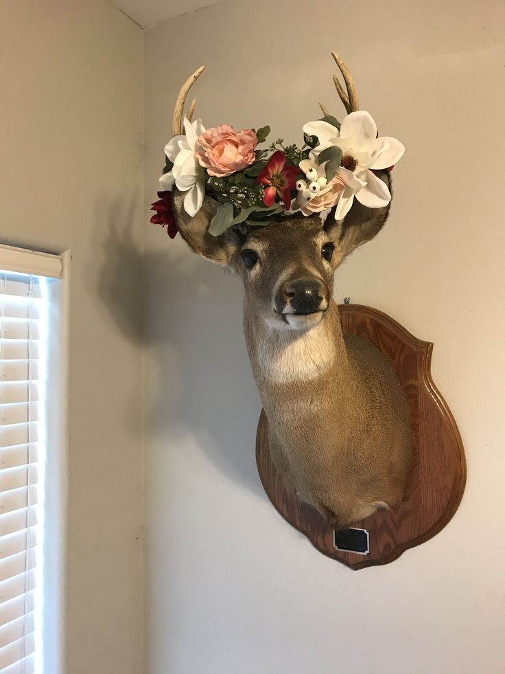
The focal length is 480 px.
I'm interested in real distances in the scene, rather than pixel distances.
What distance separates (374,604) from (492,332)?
0.77 metres

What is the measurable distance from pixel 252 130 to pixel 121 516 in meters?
1.19

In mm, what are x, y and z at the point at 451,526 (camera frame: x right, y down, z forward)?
(492, 468, 1191)

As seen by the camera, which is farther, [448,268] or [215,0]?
[215,0]

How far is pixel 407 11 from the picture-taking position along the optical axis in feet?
4.21

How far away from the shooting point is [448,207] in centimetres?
124

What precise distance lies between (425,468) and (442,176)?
0.74 meters

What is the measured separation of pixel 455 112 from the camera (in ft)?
4.02

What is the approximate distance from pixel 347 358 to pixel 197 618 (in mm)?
992

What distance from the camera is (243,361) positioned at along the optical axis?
147 cm

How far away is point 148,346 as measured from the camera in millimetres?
1620

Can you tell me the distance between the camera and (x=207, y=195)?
984mm

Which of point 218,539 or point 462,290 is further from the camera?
point 218,539

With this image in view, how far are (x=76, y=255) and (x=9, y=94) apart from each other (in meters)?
0.42

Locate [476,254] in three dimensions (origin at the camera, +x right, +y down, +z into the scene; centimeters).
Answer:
(56, -21, 120)

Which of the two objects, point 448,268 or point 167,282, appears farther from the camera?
point 167,282

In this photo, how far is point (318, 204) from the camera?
3.05 ft

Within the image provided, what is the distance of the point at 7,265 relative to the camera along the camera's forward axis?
1.18 meters

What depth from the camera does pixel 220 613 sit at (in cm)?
146

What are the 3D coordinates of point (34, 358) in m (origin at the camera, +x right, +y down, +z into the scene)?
(-0.60, 0.06, 1.33)

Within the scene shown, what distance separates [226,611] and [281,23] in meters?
1.77
